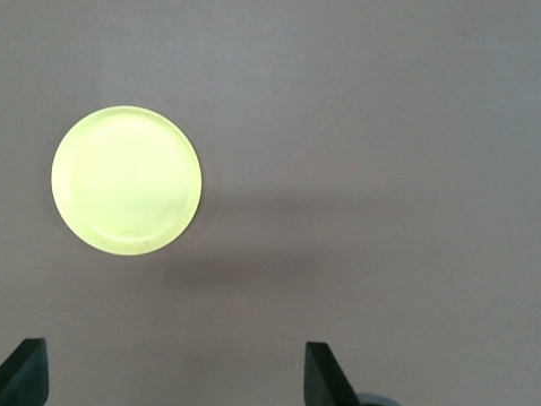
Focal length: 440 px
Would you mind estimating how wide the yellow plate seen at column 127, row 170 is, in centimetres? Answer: I'd estimate 19.0 cm.
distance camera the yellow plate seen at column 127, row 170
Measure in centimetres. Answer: Roughly 55.6 cm.
